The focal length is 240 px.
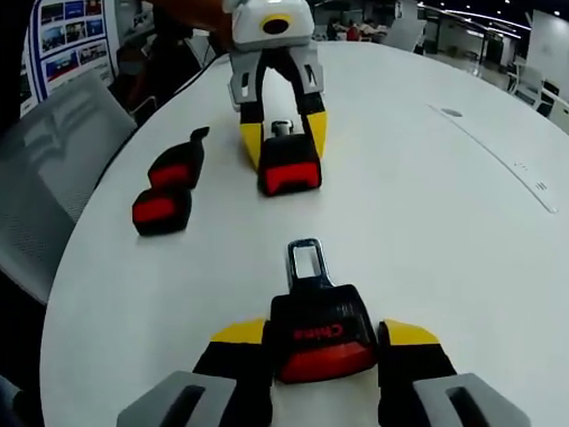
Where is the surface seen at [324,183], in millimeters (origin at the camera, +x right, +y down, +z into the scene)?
(37, -27, 215)

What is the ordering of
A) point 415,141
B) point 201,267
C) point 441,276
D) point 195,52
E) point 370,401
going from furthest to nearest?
point 195,52 > point 415,141 > point 201,267 > point 441,276 > point 370,401

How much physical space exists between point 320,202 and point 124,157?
35.5 centimetres

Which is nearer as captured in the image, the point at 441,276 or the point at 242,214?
the point at 441,276

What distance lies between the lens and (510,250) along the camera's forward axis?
0.430 feet

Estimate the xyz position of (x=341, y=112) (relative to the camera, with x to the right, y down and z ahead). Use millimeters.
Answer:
(84, -155, 334)

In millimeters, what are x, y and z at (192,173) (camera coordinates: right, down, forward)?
(-94, -41, 228)

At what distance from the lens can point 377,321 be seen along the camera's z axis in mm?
119

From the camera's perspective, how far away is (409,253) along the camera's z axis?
0.150 meters

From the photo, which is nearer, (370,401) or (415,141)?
(370,401)

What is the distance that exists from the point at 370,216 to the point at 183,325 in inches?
6.26

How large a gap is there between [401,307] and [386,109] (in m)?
0.326

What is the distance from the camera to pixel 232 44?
7.83 inches

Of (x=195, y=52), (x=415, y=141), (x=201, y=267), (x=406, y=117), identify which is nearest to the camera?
(x=201, y=267)

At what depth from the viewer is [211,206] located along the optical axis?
0.211 meters

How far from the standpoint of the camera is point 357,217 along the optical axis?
0.180 metres

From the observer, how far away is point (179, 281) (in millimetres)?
156

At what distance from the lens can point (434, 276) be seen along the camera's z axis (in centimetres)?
13.3

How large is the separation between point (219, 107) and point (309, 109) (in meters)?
0.279

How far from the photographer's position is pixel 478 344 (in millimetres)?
91

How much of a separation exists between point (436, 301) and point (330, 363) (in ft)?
0.271

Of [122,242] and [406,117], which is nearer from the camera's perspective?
[122,242]

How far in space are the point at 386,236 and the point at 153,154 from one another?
335mm
